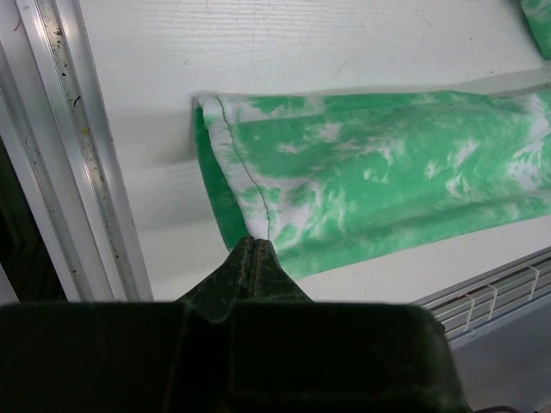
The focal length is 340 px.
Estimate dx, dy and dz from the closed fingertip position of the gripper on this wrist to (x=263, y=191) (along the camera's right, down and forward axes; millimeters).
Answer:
(3, -27, 38)

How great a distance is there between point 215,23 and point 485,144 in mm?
221

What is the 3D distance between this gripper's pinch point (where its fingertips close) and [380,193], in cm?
11.4

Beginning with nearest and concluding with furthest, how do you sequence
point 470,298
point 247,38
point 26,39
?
point 26,39 < point 247,38 < point 470,298

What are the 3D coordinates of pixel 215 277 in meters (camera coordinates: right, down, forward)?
(-0.016, 0.020, 0.099)

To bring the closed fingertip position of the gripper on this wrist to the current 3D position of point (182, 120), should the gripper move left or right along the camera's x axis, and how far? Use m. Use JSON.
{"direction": "left", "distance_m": 0.053}

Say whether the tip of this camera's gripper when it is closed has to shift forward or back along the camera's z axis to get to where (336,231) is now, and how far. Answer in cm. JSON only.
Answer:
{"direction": "forward", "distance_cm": 5.9}

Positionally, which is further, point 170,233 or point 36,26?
point 170,233

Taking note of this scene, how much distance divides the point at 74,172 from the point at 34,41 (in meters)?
0.075

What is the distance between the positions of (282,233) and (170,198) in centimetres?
10.4

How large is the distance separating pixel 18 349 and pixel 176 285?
0.252 meters

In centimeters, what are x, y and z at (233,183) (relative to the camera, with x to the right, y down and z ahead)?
(-1.9, -1.4, 18.5)

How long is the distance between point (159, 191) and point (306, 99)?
0.415 ft

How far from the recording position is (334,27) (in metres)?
0.242

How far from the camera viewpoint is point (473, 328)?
20.56 inches

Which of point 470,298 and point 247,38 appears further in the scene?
point 470,298

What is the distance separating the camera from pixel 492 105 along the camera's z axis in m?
0.286

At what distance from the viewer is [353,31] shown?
9.80 inches

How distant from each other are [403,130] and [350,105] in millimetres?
50

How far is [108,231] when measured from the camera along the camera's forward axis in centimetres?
23.9

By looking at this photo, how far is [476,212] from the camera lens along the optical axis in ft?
0.881

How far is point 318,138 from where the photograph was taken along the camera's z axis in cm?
23.4

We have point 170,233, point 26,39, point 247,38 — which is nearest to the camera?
point 26,39

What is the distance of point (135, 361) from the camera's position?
3.1cm

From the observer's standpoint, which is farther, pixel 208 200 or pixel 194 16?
pixel 208 200

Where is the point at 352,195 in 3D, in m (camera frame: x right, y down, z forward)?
(0.052, -0.009, 0.212)

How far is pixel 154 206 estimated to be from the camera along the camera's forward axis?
242 mm
